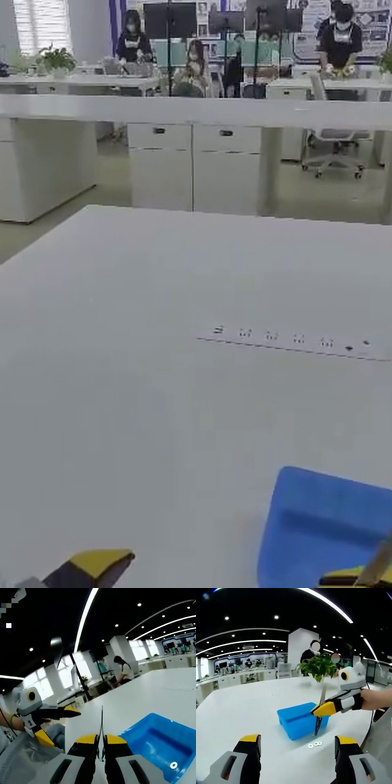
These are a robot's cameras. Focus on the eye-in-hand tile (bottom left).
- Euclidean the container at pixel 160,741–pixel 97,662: 1.92 m
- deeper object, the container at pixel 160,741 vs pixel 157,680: Pixel 157,680
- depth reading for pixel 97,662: 1.92 m
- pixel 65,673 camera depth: 4.16 m
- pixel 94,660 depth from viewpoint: 2.01 m
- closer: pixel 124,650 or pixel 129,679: Pixel 129,679
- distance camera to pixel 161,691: 0.37 m
